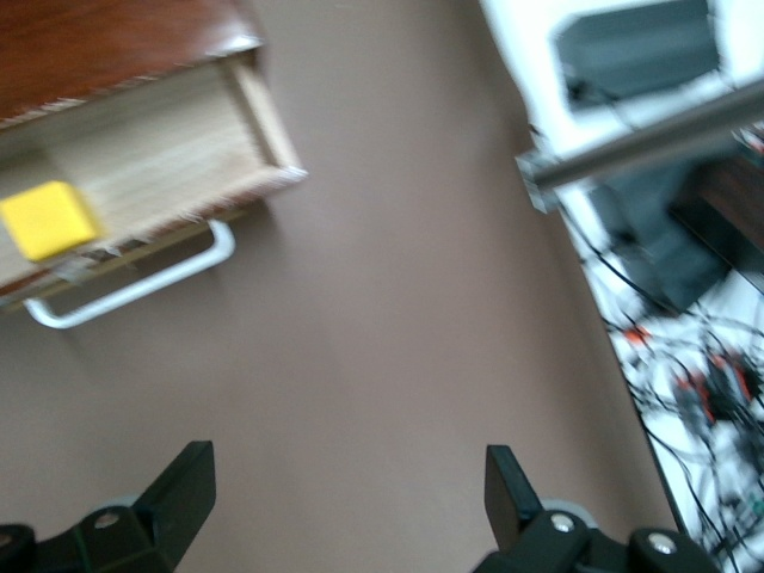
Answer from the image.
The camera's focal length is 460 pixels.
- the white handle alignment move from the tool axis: left: 12.7 centimetres; up: 6.9 centimetres
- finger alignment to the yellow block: left: 24.5 centimetres; up: 9.0 centimetres
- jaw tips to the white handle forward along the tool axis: 25.0 centimetres
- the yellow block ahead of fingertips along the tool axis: 19.7 centimetres
